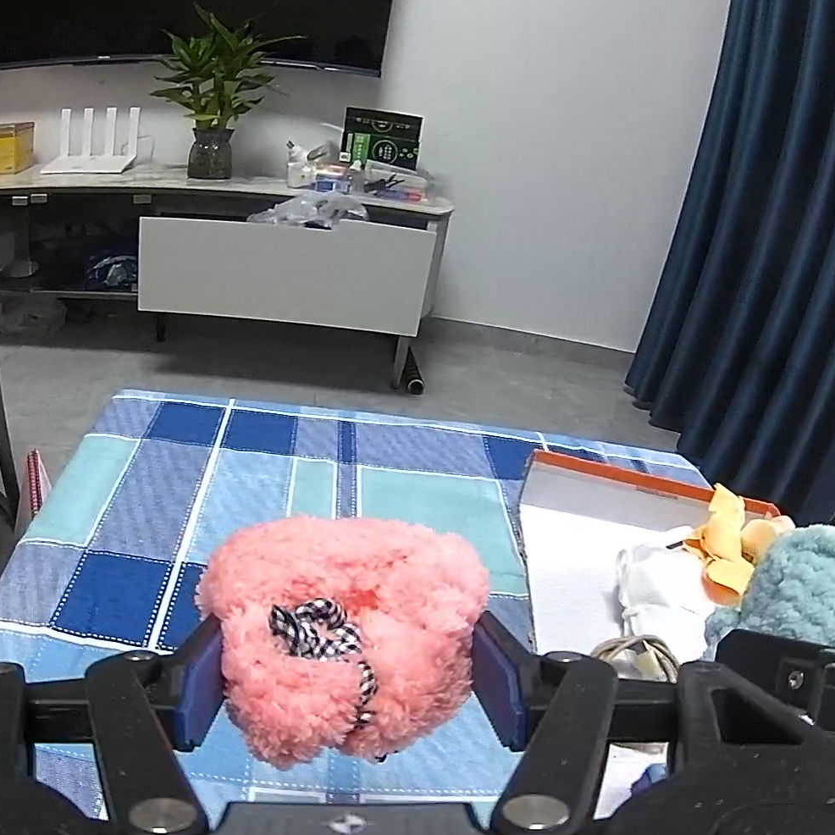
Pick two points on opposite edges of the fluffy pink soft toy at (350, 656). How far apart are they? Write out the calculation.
Real size ~ 5.9 cm
Edge pixels: (335, 520), (362, 756)
Apparent size = sqrt((362 - 335)**2 + (756 - 520)**2) = 238 px
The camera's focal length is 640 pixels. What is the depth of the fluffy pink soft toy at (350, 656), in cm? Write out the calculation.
Distance = focal length * real size / apparent size = 640 * 5.9 / 238 = 15.9 cm
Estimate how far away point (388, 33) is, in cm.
133.4
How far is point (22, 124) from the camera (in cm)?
131.9
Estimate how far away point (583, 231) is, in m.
1.662
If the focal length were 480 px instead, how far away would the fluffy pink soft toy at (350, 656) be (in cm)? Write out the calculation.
Distance = focal length * real size / apparent size = 480 * 5.9 / 238 = 11.9 cm
